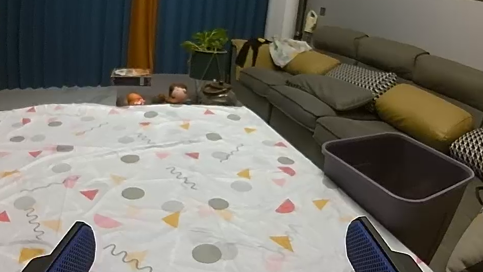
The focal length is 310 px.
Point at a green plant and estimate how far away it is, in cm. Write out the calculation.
Pixel: (214, 39)
Endpoints: (181, 46), (228, 38)
Size in pixels = sqrt((228 - 181)^2 + (46 - 38)^2) = 48 px
Physical size ≈ 25.7 cm
Depth = focal length * physical size / size in pixels = 310 * 25.7 / 48 = 166.0 cm
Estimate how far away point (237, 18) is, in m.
3.453
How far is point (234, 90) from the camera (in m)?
3.010
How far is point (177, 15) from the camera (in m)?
3.222
